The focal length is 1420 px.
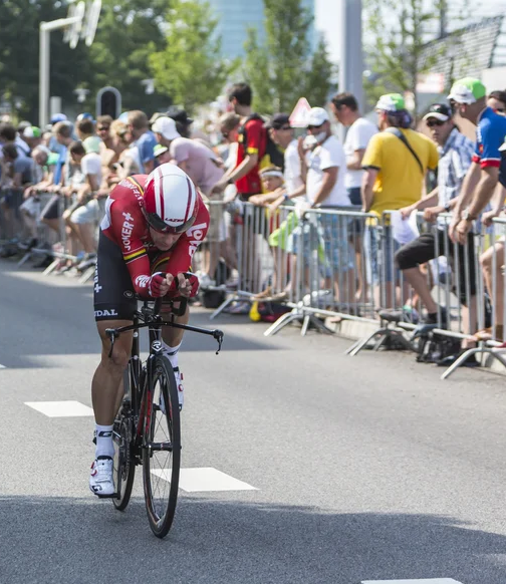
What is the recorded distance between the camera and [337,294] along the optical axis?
1344cm

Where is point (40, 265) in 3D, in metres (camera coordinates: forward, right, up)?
(20.92, -3.12, 0.39)

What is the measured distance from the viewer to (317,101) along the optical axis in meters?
58.8

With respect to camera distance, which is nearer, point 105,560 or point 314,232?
point 105,560

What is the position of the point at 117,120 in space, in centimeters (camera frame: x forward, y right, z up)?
(1758, -167, 212)

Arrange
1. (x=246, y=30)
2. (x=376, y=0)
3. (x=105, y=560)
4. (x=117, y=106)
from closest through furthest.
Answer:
(x=105, y=560) → (x=117, y=106) → (x=376, y=0) → (x=246, y=30)

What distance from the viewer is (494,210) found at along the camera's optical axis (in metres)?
11.1

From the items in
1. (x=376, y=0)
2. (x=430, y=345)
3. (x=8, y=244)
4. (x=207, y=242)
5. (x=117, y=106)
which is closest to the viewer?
(x=430, y=345)

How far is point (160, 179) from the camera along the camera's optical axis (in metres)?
5.92

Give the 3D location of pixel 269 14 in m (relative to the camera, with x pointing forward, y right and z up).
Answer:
(58.26, 0.68, 11.37)

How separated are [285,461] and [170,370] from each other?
188 cm

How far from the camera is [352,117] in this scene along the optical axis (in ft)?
45.5

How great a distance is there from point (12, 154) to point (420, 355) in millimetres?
11870

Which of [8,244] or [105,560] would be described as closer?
[105,560]

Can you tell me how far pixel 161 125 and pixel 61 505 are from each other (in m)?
9.25

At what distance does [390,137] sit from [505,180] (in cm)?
204

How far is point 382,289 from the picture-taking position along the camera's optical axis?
41.4ft

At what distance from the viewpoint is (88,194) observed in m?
18.8

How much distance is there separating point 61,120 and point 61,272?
264 cm

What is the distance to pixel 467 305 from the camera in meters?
11.3

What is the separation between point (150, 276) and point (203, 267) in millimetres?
9937

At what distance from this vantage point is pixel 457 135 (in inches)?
458
